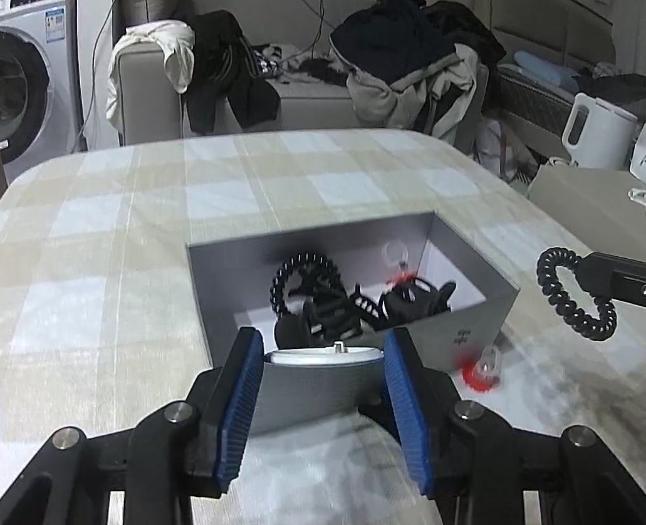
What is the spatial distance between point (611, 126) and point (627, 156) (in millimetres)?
103

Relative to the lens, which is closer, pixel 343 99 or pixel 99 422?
pixel 99 422

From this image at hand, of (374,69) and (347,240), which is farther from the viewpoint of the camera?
(374,69)

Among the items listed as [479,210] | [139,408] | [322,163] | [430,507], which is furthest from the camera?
[322,163]

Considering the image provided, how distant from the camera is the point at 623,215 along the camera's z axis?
374 mm

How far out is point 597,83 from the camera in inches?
66.58

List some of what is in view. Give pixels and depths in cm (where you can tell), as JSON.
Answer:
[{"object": "grey open box", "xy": [317, 389], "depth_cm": 18.5}, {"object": "red-and-clear ring", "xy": [480, 368]}, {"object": "black hair clip", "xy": [380, 402]}, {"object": "washing machine", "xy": [4, 67]}, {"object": "silver bangle", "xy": [323, 355]}, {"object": "white kettle", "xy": [599, 133], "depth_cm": 74.8}]

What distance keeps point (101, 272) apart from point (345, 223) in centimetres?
20.2

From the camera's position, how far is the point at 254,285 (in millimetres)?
253

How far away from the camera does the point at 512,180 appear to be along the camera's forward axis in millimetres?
1664

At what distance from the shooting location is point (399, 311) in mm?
241

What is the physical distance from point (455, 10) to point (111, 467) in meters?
1.692

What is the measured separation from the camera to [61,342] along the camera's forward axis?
219 mm

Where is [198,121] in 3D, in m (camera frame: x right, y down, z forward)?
(-0.357, -0.399, 1.009)

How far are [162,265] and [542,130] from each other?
6.554 feet

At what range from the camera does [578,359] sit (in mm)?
250

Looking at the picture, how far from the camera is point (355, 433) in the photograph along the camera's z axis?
7.89 inches

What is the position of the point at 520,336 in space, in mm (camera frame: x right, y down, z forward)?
(154, 59, 270)
